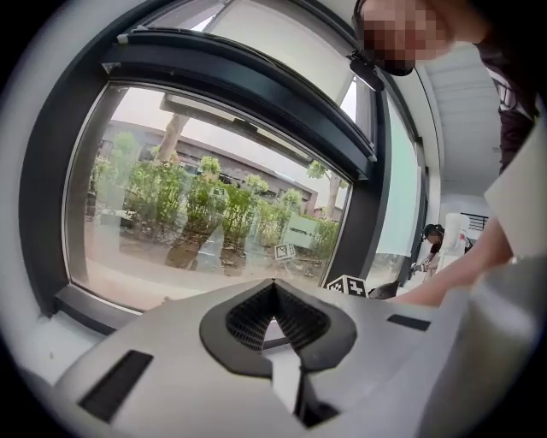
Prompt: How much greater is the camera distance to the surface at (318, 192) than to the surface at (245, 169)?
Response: Around 9.0 centimeters.

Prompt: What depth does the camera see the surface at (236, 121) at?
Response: Around 27.1 centimeters.

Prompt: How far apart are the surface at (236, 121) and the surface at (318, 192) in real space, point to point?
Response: Around 31.4 centimeters.

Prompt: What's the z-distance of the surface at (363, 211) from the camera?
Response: Around 39.0 centimeters.

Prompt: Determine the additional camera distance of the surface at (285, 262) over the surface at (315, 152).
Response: Around 5.5 centimeters.

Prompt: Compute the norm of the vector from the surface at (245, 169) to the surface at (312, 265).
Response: Around 38.5 centimeters.

